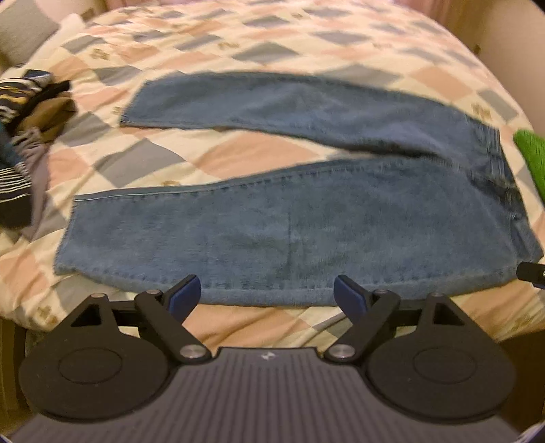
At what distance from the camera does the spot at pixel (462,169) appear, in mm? about 350 millimeters
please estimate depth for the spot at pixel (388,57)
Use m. about 0.536 meters
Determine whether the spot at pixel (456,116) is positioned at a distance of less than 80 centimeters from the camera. yes
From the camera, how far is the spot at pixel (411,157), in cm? about 38.7 centimeters
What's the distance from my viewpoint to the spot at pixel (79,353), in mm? about 51 millimeters
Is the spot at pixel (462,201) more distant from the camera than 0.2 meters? yes
